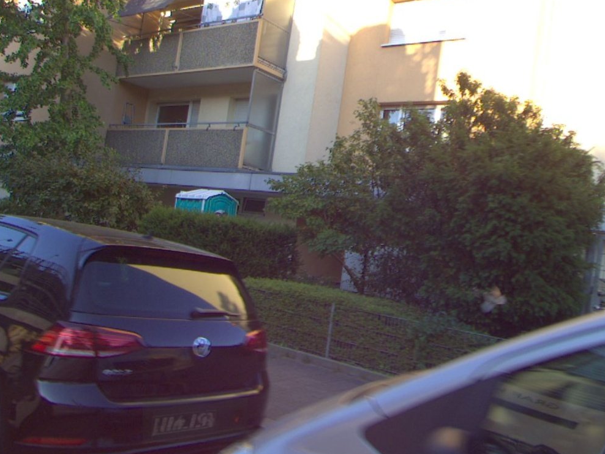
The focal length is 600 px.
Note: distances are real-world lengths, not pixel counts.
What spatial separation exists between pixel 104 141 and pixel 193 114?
342 centimetres

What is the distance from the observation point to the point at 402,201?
7.41 metres

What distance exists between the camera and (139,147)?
18.7 meters

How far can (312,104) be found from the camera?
1608 centimetres

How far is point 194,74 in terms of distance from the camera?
17441 millimetres

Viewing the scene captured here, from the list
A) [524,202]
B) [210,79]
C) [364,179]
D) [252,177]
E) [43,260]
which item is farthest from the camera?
[210,79]

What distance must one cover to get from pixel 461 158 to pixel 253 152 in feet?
34.2

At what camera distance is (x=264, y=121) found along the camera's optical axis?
1693 centimetres

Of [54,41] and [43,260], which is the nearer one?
[43,260]

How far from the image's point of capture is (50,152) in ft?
45.1

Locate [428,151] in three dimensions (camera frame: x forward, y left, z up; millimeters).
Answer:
(7622, -1621, 938)

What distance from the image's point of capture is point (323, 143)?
16448 mm

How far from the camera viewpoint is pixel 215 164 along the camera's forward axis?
53.7 feet

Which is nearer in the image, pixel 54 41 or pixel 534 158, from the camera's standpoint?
pixel 534 158

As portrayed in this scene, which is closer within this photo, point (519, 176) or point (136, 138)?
point (519, 176)

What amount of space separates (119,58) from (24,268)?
15071 millimetres

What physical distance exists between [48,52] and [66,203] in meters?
5.80

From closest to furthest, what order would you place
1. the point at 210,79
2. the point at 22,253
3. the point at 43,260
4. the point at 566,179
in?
the point at 43,260 → the point at 22,253 → the point at 566,179 → the point at 210,79

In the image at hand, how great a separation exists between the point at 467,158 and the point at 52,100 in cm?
1217

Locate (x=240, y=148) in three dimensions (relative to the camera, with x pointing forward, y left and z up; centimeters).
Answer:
(1579, 153, 194)

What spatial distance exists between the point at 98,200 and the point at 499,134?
814cm

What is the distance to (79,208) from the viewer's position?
12080 millimetres

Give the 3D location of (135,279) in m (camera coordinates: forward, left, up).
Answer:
(3.43, 0.90, -0.28)
